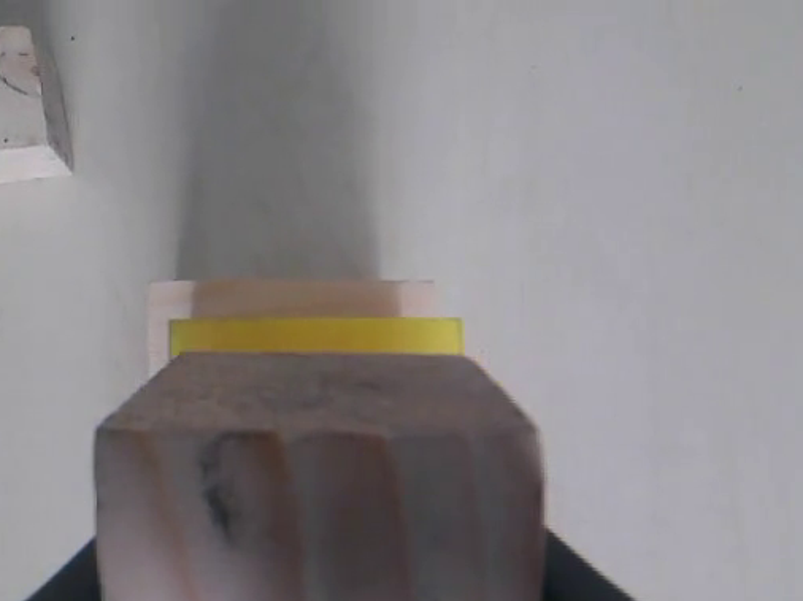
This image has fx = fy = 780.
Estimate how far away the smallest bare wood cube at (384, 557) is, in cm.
7.9
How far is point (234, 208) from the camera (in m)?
0.313
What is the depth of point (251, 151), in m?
0.315
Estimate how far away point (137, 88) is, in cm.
31.2
